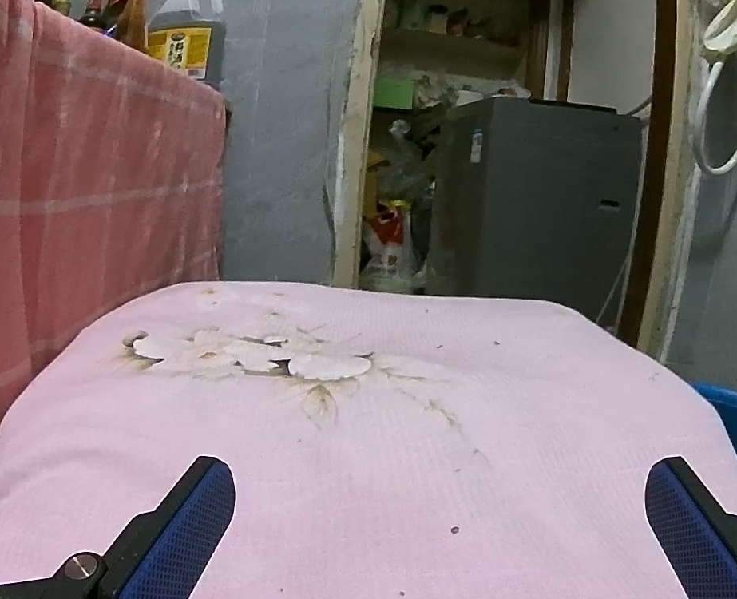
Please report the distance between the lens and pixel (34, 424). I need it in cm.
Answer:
21.5 cm.
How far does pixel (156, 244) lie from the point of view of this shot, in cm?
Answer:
54.0 cm, roughly.
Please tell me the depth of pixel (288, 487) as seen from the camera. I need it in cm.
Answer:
It's 19.0 cm away.
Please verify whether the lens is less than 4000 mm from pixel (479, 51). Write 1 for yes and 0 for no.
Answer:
1
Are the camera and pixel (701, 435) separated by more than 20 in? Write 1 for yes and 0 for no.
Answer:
0
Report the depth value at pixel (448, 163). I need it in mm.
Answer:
1553 mm or so.
